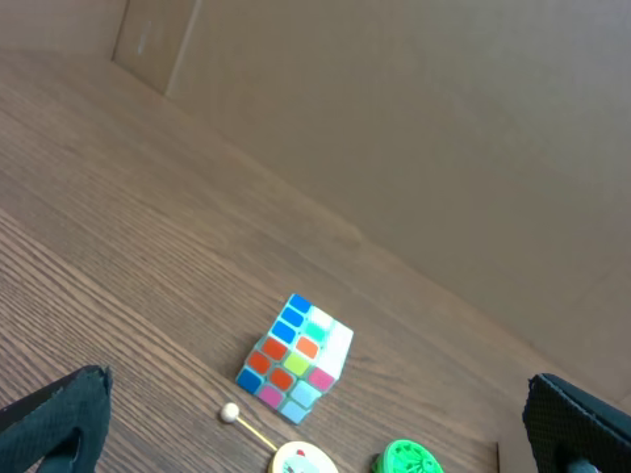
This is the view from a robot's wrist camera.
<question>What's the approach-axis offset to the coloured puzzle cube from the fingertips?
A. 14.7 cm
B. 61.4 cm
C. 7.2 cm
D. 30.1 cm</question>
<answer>A. 14.7 cm</answer>
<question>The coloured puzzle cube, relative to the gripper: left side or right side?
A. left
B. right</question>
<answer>A. left</answer>
